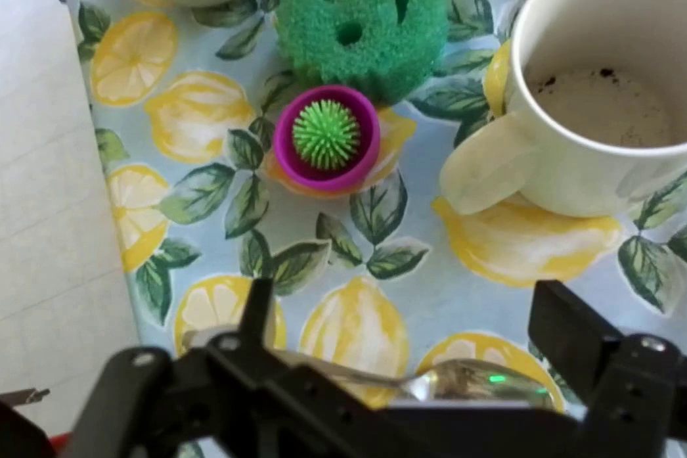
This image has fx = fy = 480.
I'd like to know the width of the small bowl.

6 cm

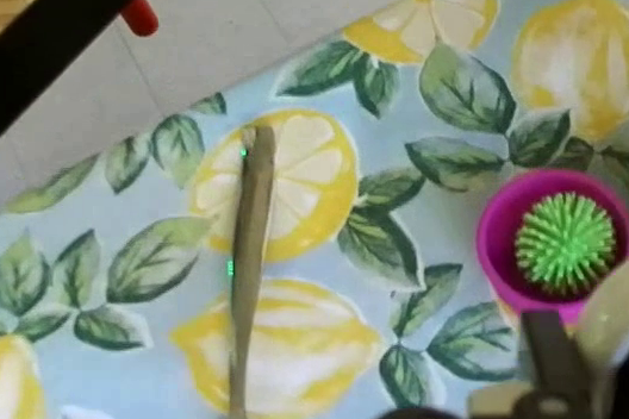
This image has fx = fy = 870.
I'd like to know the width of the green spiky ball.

4 cm

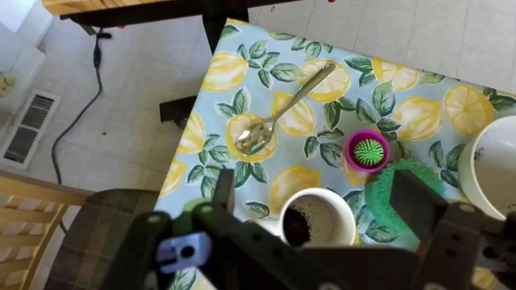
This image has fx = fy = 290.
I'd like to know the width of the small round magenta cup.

6 cm

